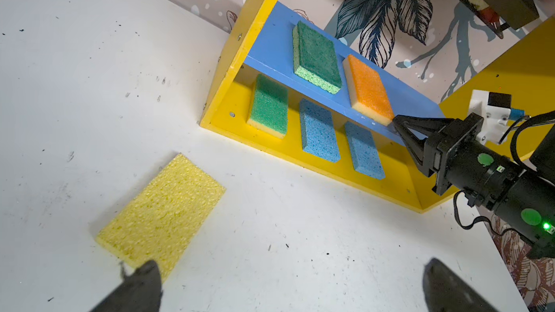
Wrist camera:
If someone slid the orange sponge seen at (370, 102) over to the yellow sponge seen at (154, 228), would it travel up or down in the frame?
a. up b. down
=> b
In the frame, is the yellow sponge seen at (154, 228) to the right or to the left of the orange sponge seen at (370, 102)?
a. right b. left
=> b
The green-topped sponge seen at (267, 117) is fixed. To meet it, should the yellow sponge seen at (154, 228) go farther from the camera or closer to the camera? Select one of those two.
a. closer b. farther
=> b
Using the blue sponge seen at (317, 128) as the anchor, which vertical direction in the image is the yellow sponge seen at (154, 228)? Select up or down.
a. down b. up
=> a
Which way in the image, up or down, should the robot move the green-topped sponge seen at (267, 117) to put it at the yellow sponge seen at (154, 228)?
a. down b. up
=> a
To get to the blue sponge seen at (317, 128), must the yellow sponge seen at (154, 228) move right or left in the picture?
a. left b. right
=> b
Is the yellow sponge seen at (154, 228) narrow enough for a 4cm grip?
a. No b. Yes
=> a
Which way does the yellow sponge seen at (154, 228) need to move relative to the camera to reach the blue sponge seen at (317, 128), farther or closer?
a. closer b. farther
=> b
